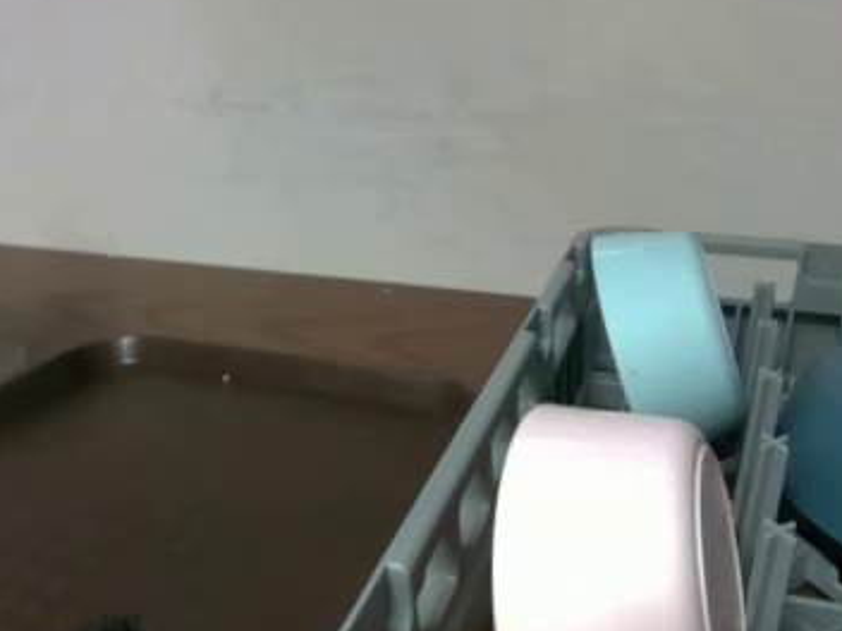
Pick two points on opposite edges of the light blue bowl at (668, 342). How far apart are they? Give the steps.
True size ≈ 4.9 cm
Edges: (613, 349), (722, 319)
Apparent size = √((722 − 613)² + (349 − 319)²) = 113 px
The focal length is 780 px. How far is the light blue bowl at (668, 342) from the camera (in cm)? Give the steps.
Distance from the camera = focal length × true size / apparent size = 780 × 4.9 / 113 = 33.8 cm
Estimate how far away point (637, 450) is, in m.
0.210
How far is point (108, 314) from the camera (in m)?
0.604
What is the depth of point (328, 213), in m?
0.649
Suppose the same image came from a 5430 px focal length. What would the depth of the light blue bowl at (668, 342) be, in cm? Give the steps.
Distance from the camera = focal length × true size / apparent size = 5430 × 4.9 / 113 = 235.5 cm
